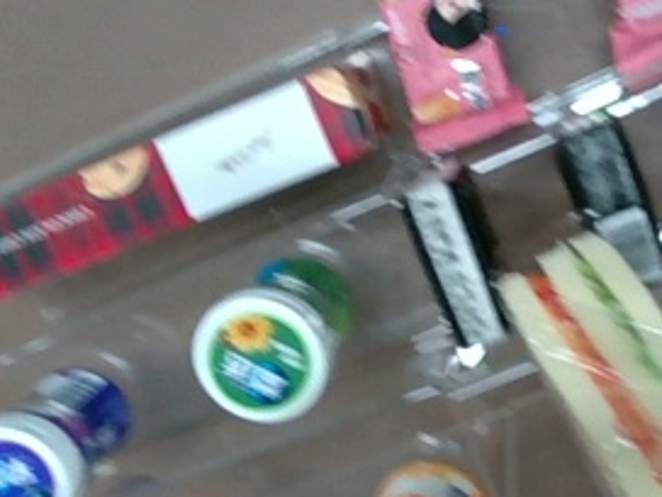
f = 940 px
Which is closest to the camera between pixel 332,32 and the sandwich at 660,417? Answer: The sandwich at 660,417.
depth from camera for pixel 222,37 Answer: Around 54.2 centimetres.
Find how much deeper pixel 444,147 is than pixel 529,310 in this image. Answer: Around 11.3 centimetres.
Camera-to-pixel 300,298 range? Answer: Around 40.6 centimetres.
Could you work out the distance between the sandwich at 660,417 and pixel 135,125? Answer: Around 35.5 centimetres.
